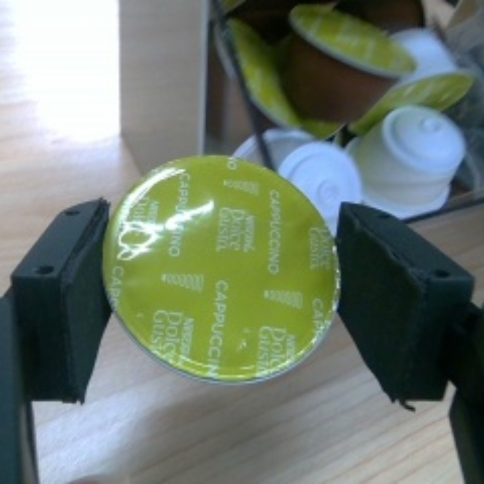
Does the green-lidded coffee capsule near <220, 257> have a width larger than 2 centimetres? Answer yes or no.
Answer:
Yes.
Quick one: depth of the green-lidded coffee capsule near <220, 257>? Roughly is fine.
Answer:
9 centimetres.
